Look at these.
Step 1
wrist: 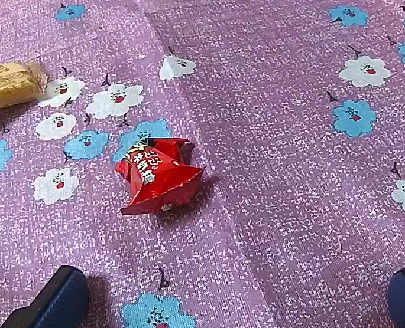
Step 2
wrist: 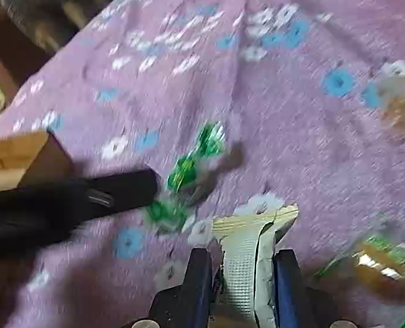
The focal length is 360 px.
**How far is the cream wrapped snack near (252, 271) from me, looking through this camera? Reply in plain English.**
0.107 meters or so.

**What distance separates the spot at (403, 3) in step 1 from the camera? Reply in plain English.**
Estimated at 0.181 meters.

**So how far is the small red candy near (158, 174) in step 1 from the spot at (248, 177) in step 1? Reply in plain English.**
It's about 0.036 meters.

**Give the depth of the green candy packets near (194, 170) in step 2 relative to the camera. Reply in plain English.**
Estimated at 0.201 meters.

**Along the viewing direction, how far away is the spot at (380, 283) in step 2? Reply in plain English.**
The camera is 0.115 meters from the spot at (380, 283) in step 2.

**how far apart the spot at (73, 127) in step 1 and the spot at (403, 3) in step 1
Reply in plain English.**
Just about 0.199 meters.

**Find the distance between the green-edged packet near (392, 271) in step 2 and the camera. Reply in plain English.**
It's 0.112 meters away.

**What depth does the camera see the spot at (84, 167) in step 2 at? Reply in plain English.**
Approximately 0.286 meters.

